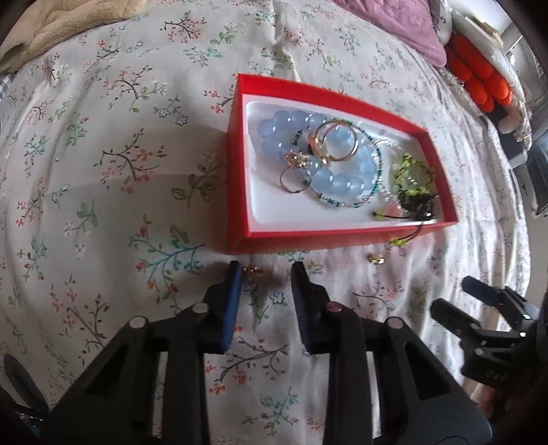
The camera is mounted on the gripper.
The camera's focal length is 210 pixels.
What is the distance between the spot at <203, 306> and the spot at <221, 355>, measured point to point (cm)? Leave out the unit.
5.6
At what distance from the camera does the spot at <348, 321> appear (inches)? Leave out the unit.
2.7
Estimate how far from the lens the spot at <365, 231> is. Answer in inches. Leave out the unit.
3.5
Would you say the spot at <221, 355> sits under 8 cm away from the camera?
Nope.
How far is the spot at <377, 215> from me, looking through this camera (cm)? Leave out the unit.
12.1
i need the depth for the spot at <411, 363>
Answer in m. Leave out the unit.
0.046
